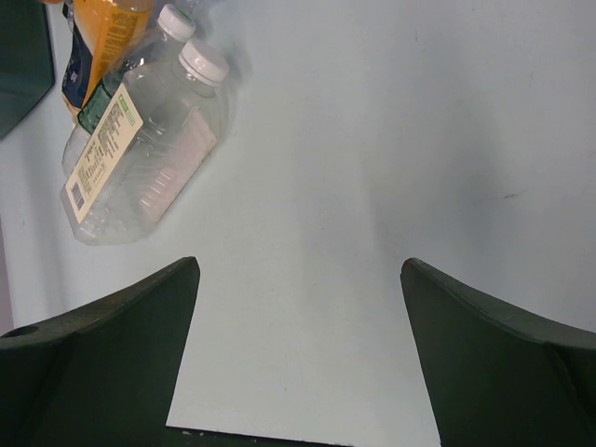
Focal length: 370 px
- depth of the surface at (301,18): 303 millimetres
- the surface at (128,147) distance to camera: 308 millimetres
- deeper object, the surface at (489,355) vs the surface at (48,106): The surface at (48,106)
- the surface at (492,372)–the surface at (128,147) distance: 314 millimetres
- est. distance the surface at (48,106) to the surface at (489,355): 690 millimetres
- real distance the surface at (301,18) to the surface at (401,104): 122 millimetres
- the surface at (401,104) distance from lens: 258 millimetres
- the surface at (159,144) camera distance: 312 millimetres
